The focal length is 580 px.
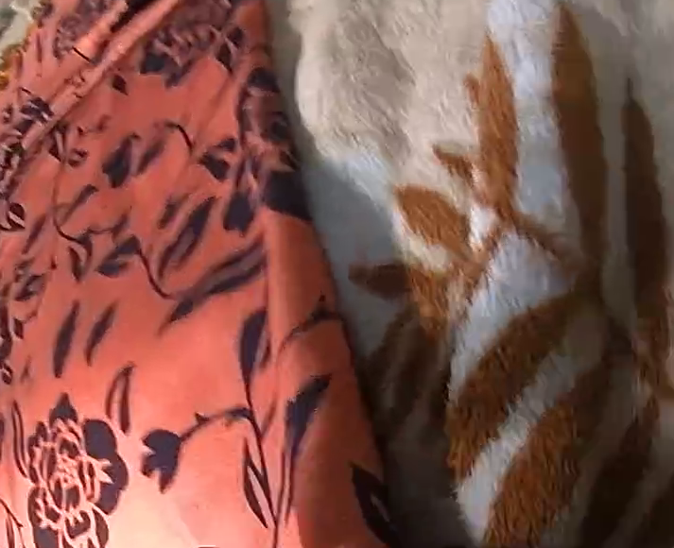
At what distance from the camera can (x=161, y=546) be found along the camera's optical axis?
156 millimetres

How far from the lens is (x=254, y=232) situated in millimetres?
164

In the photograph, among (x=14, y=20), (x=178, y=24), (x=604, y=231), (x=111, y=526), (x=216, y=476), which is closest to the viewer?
(x=604, y=231)

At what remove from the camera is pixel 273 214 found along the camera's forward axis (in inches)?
6.00

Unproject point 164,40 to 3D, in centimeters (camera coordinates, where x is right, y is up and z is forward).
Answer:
(-8.0, 11.7, 25.7)

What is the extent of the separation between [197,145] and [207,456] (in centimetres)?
11.3

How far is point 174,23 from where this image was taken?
0.257 meters

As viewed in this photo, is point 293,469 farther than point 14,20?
No

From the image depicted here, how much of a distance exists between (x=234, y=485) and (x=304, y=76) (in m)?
0.125

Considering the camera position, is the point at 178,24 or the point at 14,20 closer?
the point at 178,24

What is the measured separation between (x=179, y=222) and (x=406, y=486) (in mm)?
120

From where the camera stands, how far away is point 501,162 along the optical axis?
109 millimetres

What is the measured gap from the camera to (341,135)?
162mm

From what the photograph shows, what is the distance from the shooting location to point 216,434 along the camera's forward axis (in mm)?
150

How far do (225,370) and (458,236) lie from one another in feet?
0.233

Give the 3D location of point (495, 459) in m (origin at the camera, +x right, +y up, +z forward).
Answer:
(0.030, -0.034, 0.102)

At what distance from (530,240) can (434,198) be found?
3.9 centimetres

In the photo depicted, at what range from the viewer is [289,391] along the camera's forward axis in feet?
0.428

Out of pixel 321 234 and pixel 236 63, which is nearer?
pixel 321 234

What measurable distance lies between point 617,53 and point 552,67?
0.66 inches

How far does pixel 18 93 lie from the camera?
1.260 feet

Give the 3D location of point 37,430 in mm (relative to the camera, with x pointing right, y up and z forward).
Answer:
(-125, -60, 213)

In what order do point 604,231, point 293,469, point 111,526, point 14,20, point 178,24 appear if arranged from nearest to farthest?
point 604,231 < point 293,469 < point 111,526 < point 178,24 < point 14,20
